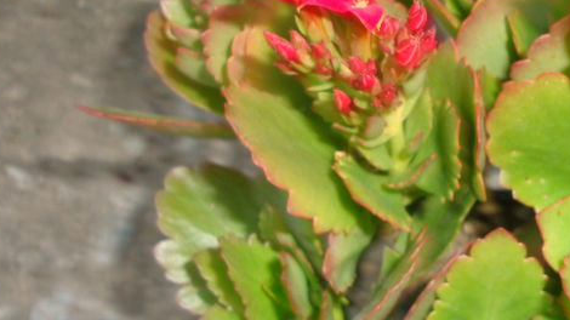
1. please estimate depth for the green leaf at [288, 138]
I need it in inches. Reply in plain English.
12.8 inches, roughly.
